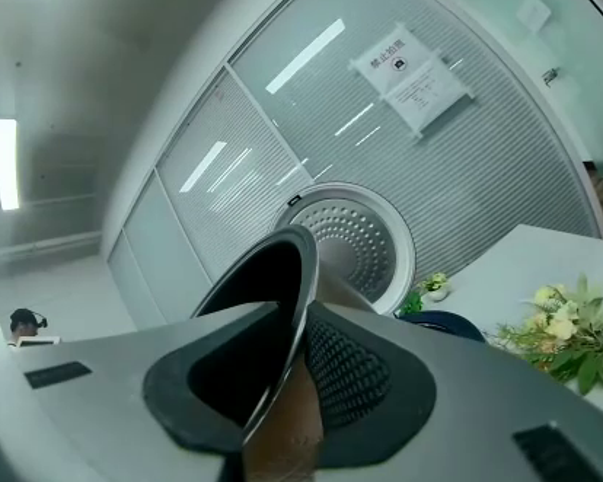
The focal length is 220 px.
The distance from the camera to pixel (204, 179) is 4.4 ft.
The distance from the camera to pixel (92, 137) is 5.7 ft.
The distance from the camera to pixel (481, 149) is 2.4 ft.
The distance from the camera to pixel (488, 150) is 2.4 ft.
